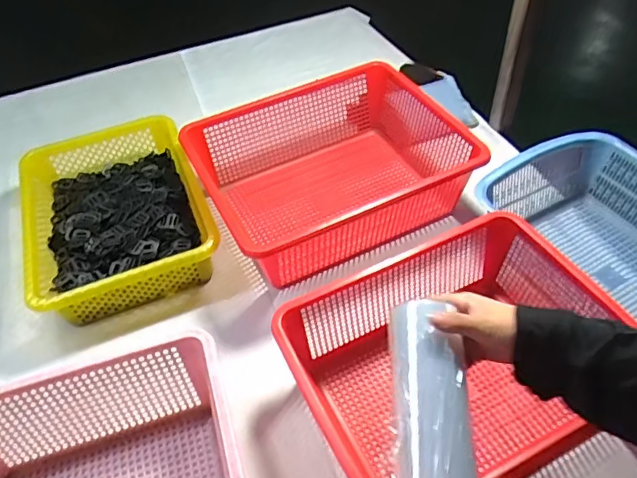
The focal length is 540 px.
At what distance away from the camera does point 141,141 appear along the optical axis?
3.088 feet

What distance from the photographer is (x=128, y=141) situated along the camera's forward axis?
936mm

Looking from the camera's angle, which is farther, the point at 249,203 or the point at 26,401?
the point at 249,203

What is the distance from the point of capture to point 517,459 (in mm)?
582

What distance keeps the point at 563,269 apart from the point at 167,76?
0.94 m

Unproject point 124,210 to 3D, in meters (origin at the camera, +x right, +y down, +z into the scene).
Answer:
(-0.299, -0.043, 0.829)

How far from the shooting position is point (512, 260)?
2.257ft

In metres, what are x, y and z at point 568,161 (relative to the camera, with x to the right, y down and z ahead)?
(0.365, -0.114, 0.784)

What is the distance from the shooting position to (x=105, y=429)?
0.63 meters

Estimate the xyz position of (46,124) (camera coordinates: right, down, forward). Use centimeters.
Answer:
(-56.5, -23.9, 111.5)

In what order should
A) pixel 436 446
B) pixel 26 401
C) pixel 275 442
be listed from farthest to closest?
pixel 275 442 > pixel 26 401 > pixel 436 446

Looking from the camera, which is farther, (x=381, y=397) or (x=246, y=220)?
(x=246, y=220)

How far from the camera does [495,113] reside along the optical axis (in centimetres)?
92.2

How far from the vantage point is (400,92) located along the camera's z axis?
2.961ft

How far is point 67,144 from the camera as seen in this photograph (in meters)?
0.89

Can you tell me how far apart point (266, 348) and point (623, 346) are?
426 mm

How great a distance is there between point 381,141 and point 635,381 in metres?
0.65

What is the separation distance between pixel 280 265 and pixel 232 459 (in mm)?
301

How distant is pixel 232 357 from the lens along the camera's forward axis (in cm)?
70.1

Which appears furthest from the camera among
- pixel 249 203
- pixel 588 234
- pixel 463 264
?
pixel 249 203

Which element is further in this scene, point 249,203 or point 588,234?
point 249,203

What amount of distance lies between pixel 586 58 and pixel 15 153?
6.055 feet

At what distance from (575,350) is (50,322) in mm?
666
